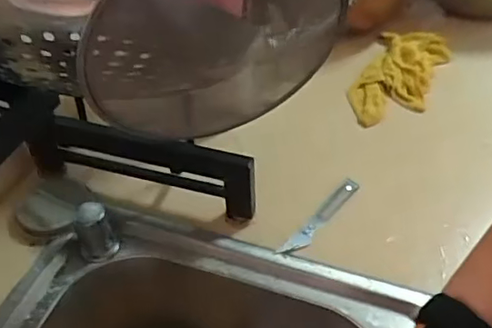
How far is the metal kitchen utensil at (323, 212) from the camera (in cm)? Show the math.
Edges: (355, 181), (285, 255)
True span: about 11.2 cm
Span in the image = sqrt((355 - 285)^2 + (255 - 181)^2) = 102 px
Focal length: about 550 px
Depth = focal length * true span / span in the image = 550 * 11.2 / 102 = 60.4 cm
